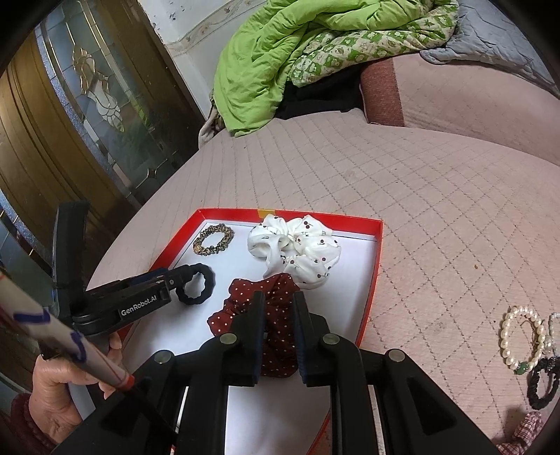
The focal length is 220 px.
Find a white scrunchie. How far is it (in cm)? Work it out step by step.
Pixel: (300, 247)
Opposite edges: (248, 236), (337, 260)
Span in pixels = √((337 - 248)² + (260 - 236)²) = 92 px
Actual span ≈ 8.8 cm
Distance from the camera = focal length · actual span / span in pixels = 220 · 8.8 / 92 = 21.0 cm
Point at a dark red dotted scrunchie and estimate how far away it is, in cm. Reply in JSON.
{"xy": [279, 288], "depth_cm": 17.7}
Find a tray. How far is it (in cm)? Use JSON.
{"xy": [280, 416], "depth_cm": 12.6}
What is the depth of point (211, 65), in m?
0.777
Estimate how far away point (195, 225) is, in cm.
31.8
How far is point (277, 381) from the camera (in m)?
0.147
